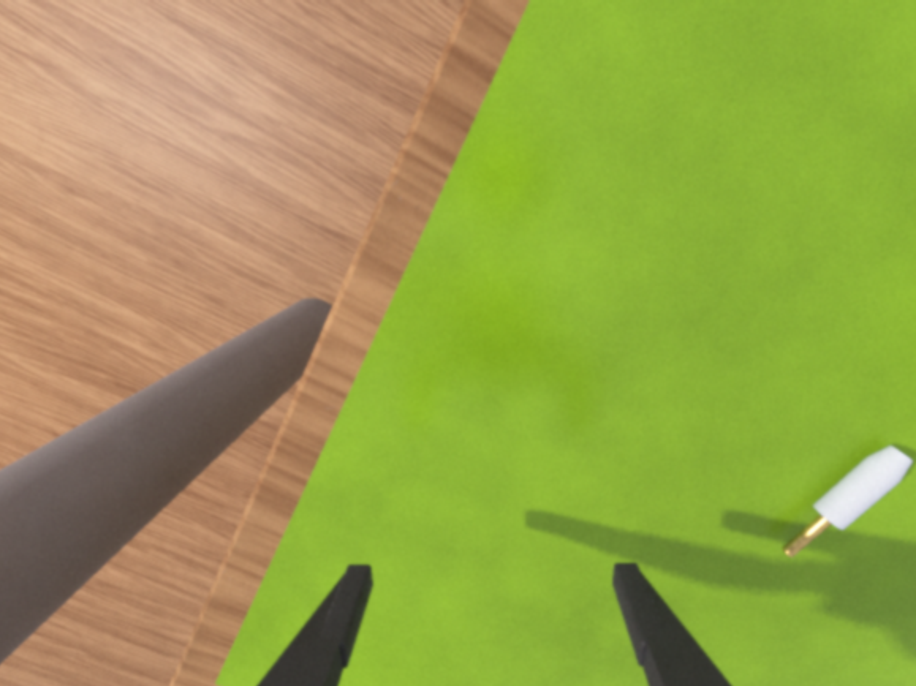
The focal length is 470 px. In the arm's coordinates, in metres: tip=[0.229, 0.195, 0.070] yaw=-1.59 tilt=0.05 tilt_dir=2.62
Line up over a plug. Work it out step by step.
Plug: pixel (853, 495)
Spot straight below the gripper: (495, 481)
Gap right in the picture ~ 0.110 m
Gap up in the picture ~ 0.001 m
Picture right, in the arm's axes = (cos(yaw), sin(yaw)) = (cos(-1.59), sin(-1.59)) = (-0.019, -1.000)
Picture up, in the arm's axes = (-sin(yaw), cos(yaw)) = (1.000, -0.019)
Move = gap right * picture right + gap up * picture up = 0.110 * (-0.019, -1.000) + 0.001 * (1.000, -0.019) = (-0.001, -0.110) m
New position = tip + move = (0.229, 0.195) + (-0.001, -0.110) = (0.228, 0.085) m
Length of the move = sqrt((-0.001)**2 + (-0.110)**2) = 0.110 m
Lined up to begin with (within 0.02 m)? 0.110 >= 0.02, so no
